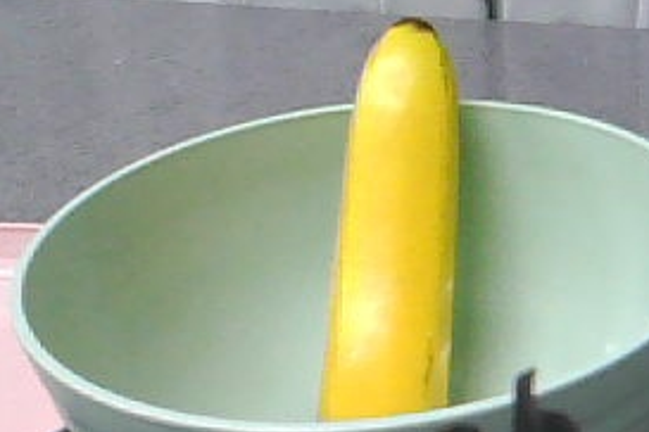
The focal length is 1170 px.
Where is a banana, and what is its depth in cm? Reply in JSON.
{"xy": [400, 212], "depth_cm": 38.0}
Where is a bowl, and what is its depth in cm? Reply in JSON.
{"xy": [172, 290], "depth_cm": 39.2}
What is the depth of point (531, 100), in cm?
69.9
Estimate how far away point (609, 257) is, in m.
0.397
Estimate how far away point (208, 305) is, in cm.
40.2
